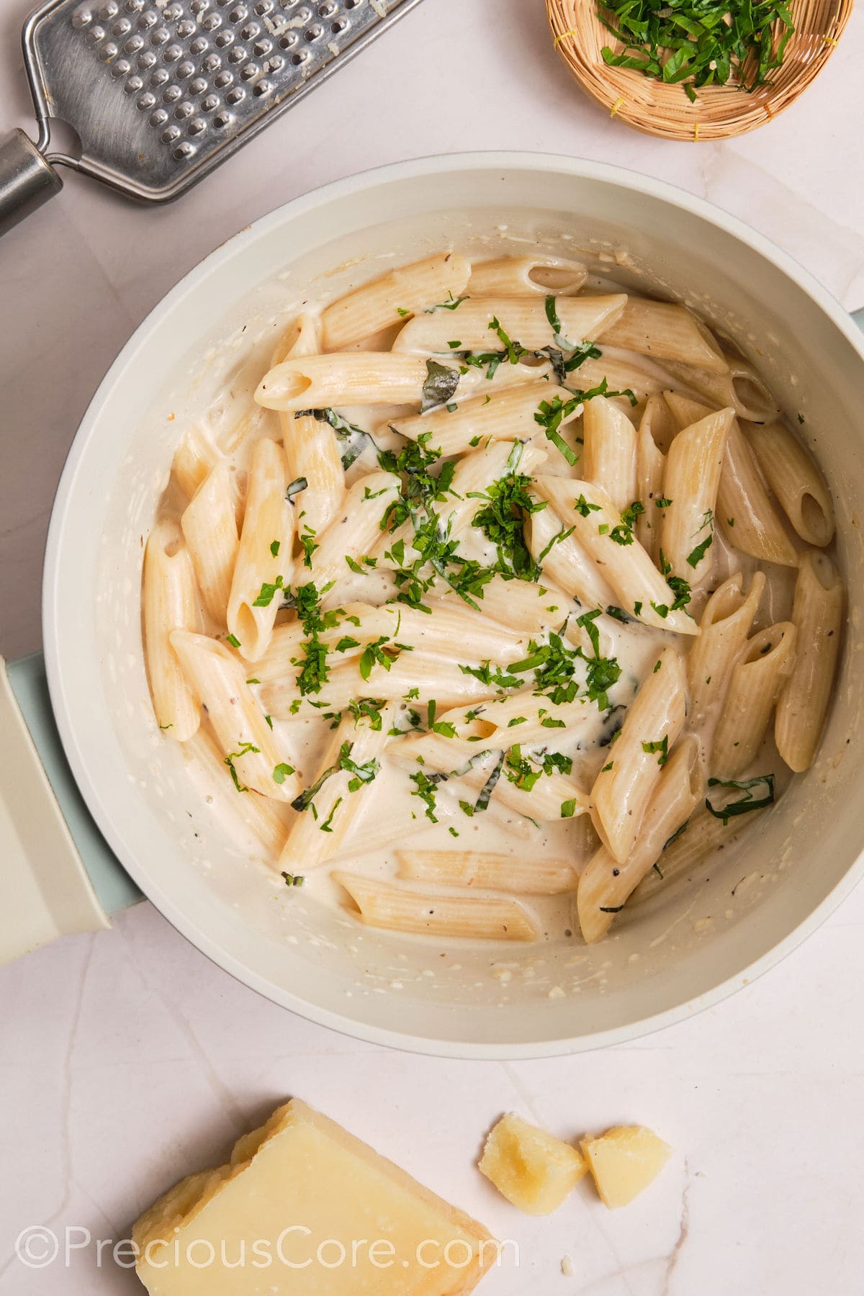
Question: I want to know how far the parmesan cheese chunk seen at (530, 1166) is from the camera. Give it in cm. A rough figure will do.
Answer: The scene depth at the parmesan cheese chunk seen at (530, 1166) is 36 cm.

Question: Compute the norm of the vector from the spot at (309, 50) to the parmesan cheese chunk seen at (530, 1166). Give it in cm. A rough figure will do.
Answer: Measured in 3D, the distance from the spot at (309, 50) to the parmesan cheese chunk seen at (530, 1166) is 30 cm.

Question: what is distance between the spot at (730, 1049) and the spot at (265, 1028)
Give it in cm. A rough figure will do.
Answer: Measured in 3D, the distance from the spot at (730, 1049) to the spot at (265, 1028) is 13 cm.

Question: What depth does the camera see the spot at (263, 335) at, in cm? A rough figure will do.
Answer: In camera coordinates, the spot at (263, 335) has a depth of 34 cm.

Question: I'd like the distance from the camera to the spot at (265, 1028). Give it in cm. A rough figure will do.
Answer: Along the camera's viewing axis, the spot at (265, 1028) is 37 cm out.

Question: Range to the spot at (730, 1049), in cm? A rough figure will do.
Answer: The spot at (730, 1049) appears at a camera distance of 37 cm.

